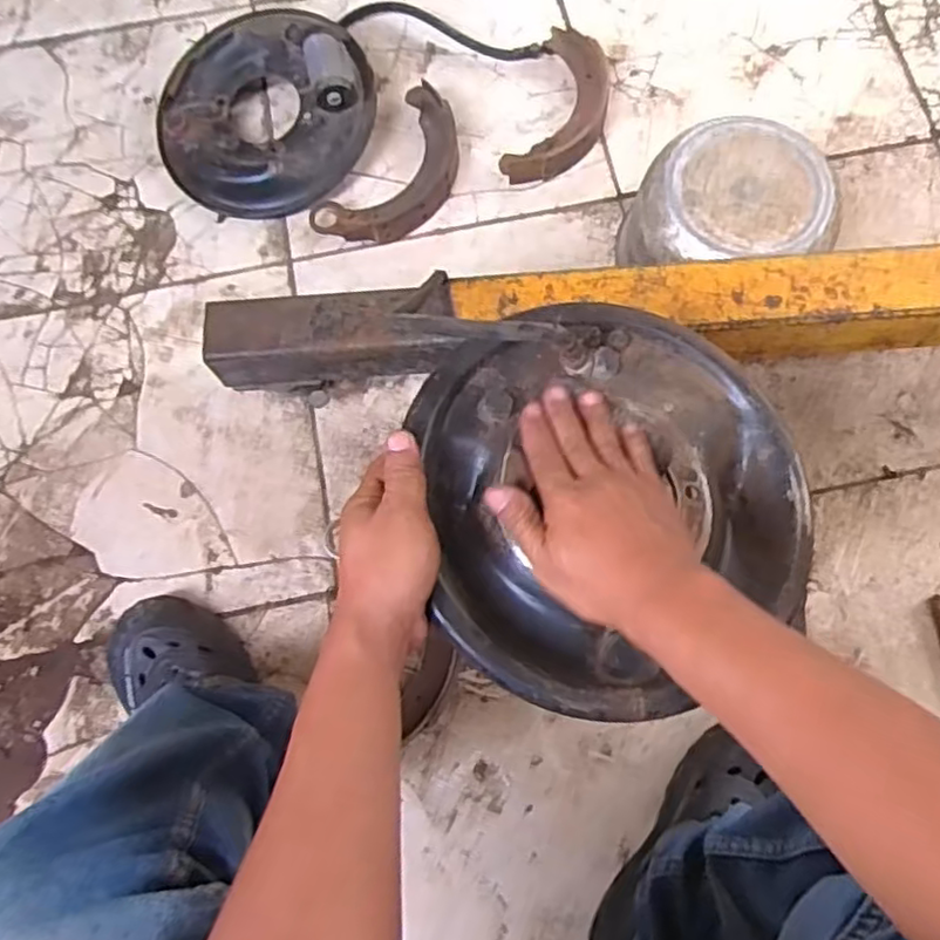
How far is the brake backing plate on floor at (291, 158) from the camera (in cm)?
89.9
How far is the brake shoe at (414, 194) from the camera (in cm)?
89.8
